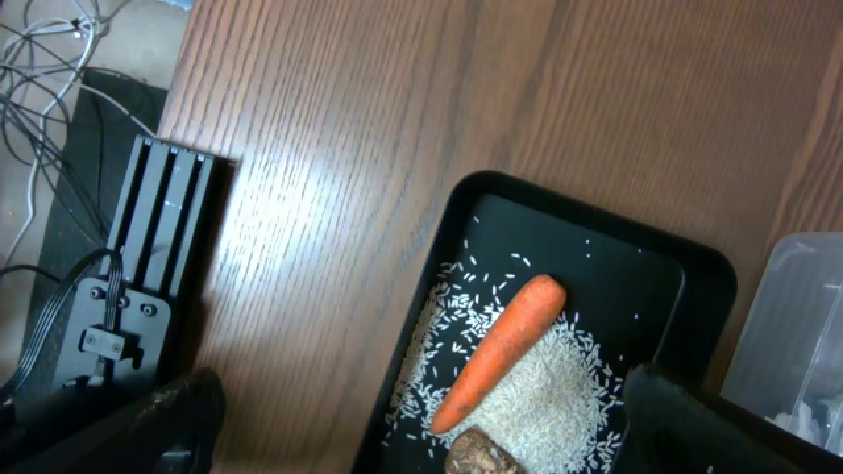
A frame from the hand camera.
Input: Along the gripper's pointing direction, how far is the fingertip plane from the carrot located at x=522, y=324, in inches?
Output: About 6.1 in
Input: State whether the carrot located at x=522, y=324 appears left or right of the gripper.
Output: Right
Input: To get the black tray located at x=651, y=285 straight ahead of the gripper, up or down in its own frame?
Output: Down
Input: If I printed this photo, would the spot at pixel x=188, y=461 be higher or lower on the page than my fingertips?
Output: Lower
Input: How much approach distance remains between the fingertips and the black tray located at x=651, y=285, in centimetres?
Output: About 18.3 cm
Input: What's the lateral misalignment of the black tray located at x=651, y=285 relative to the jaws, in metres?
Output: Right by 0.159 m
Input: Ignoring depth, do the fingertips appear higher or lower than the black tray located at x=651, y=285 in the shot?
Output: Lower
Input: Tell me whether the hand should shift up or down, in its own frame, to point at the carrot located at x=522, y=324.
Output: Down
